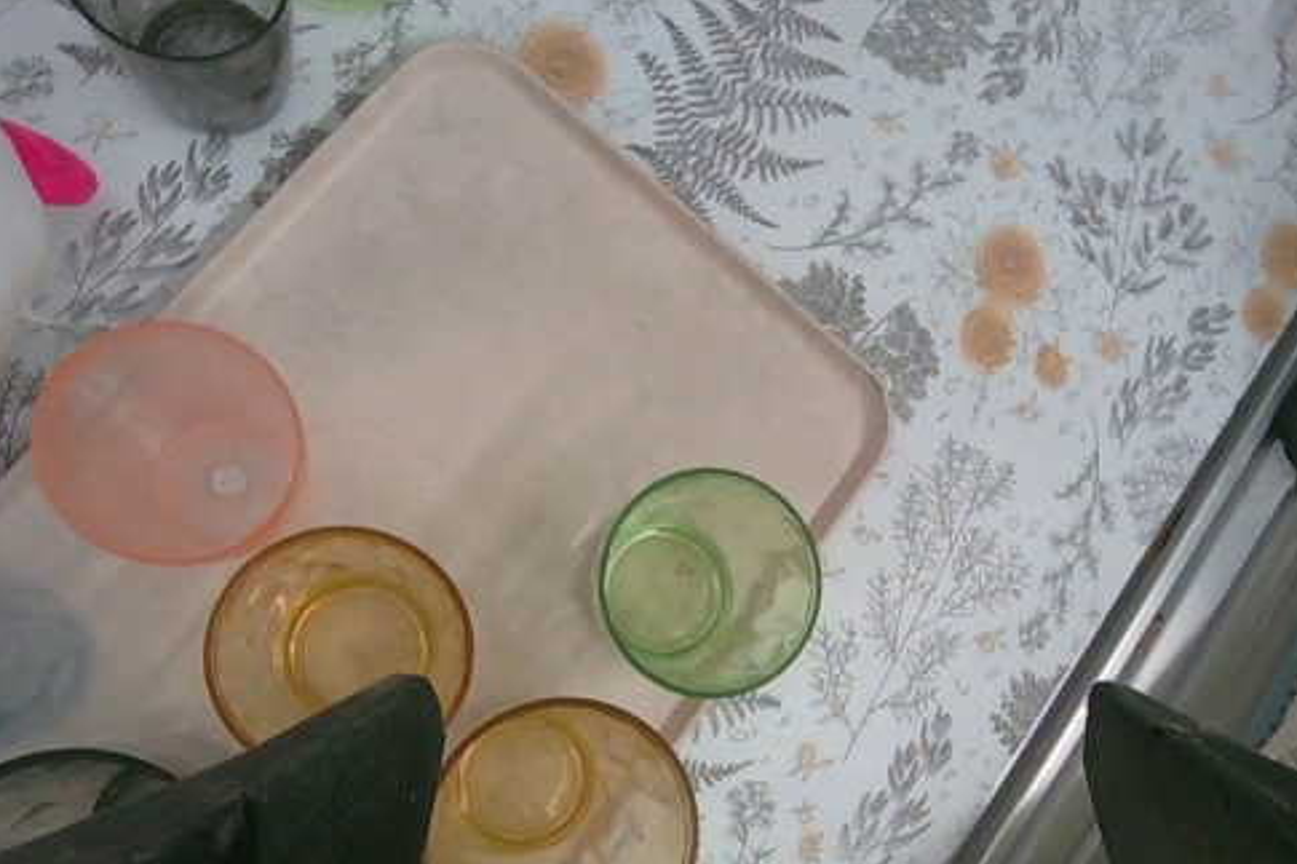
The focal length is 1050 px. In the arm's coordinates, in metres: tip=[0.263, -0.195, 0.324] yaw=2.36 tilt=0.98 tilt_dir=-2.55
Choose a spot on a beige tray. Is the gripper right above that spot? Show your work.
Beige tray: pixel (506, 333)
Spot straight below the gripper: (560, 670)
Offset right in the image: about -0.026 m
Offset up in the image: about 0.146 m
Image right, in the arm's axes = (cos(yaw), sin(yaw)) = (cos(2.36), sin(2.36)) = (-0.710, 0.704)
Image up, in the arm's axes = (-sin(yaw), cos(yaw)) = (-0.704, -0.710)
Move = offset right * image right + offset up * image up = -0.026 * (-0.710, 0.704) + 0.146 * (-0.704, -0.710) = (-0.084, -0.122) m
Goal = tip + move = (0.263, -0.195) + (-0.084, -0.122) = (0.179, -0.317) m
Length of the move = sqrt((-0.084)^2 + (-0.122)^2) = 0.148 m
Lined up (within 0.02 m)? 0.148 >= 0.02, so no
